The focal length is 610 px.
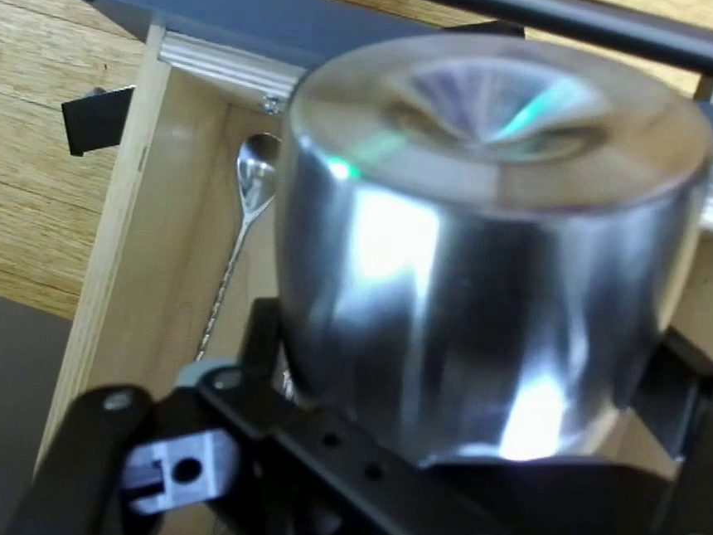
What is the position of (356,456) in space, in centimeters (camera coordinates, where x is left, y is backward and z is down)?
(0.0, -8.9, 2.7)

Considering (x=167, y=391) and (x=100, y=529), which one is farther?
(x=167, y=391)

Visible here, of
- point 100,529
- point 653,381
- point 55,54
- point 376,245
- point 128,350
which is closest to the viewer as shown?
point 100,529

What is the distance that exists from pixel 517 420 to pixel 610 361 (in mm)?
21

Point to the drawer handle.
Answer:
[540, 12]

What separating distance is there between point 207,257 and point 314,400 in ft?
0.651

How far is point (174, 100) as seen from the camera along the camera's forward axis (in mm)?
236

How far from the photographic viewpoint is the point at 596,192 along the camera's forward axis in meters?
0.106

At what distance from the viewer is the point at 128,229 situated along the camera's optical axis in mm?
234

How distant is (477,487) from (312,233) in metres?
0.055

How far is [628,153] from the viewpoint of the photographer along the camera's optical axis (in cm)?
11.5

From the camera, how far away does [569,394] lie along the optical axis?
0.123 meters

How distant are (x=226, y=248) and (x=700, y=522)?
0.269m

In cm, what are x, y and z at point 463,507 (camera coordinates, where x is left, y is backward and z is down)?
(-1.3, -7.7, 3.0)

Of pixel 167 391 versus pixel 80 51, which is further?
pixel 80 51

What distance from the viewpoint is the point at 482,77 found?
14.0cm

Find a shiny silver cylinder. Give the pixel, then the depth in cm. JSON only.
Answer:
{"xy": [490, 289], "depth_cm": 10.8}

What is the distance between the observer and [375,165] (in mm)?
110

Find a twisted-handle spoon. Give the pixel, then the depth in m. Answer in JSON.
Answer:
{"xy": [249, 214], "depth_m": 0.311}

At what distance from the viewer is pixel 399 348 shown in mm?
117
